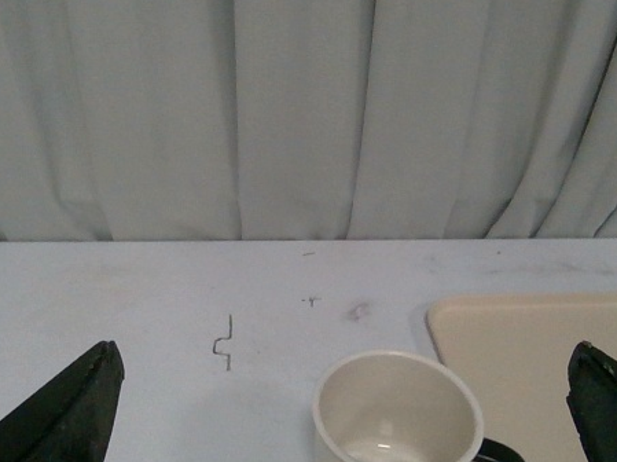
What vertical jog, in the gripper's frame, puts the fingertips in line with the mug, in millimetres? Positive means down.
233

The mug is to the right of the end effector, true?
yes

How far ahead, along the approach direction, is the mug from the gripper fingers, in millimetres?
183

